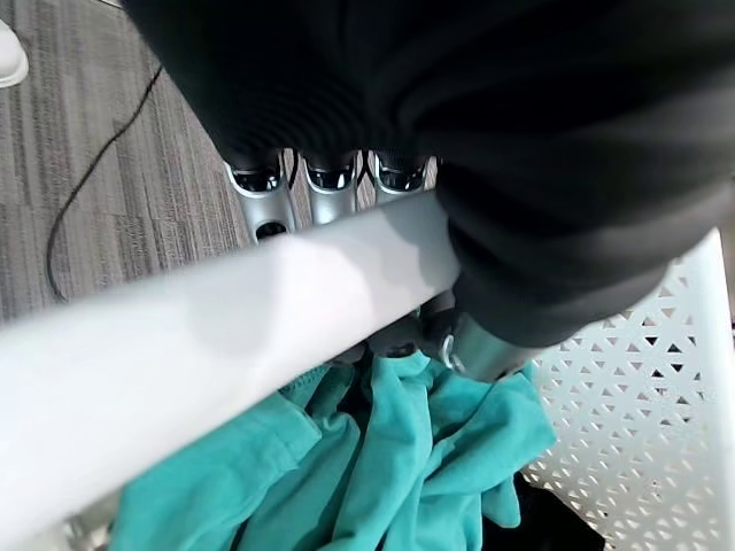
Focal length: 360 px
Q1. For this photo, is the spot at (582, 349) or the spot at (31, 122) closer to the camera?
A1. the spot at (582, 349)

Q2. Looking at this photo, what's the depth of the spot at (634, 429)?
A2. approximately 22.8 cm

Q3. What's the depth of the spot at (671, 526) in this frame?
A3. approximately 24.0 cm

Q4. Tell me: the spot at (671, 421) or the spot at (169, 444), which is nearer the camera?
A4. the spot at (169, 444)

Q5. Can you tell how far the spot at (8, 191) is from the camera?
A5. approximately 60.0 cm

Q6. What's the as-the-crow-flies distance from the spot at (634, 429) to the spot at (8, 191)?
A6. approximately 90.3 cm

Q7. Find the real distance, not the image one, between the spot at (671, 526) and the spot at (31, 122).
A7. approximately 101.1 cm

Q8. How far apart, point to point, are the spot at (671, 421) and the spot at (582, 349)?
A8. approximately 6.0 cm

